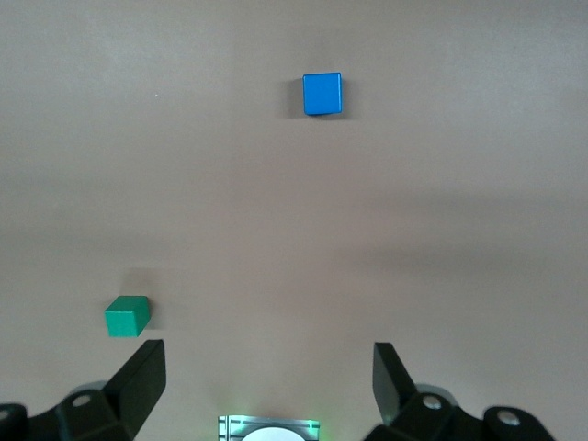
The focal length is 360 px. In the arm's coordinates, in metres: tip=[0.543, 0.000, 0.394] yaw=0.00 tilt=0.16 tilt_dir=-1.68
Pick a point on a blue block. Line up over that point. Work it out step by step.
Blue block: pixel (323, 87)
Spot straight below the gripper: (290, 190)
Offset right in the image ≈ 0.045 m
Offset up in the image ≈ 0.143 m
Image right, in the arm's axes = (cos(yaw), sin(yaw)) = (cos(0.00), sin(0.00)) = (1.000, 0.000)
Image up, in the arm's axes = (-sin(yaw), cos(yaw)) = (0.000, 1.000)
Move = offset right · image right + offset up · image up = 0.045 · (1.000, 0.000) + 0.143 · (0.000, 1.000) = (0.045, 0.143) m
Goal = tip + move = (0.543, 0.000) + (0.045, 0.143) = (0.588, 0.143) m
Length of the move = √(0.045² + 0.143²) = 0.150 m
Already lined up (within 0.02 m)? 0.150 ≥ 0.02, so no
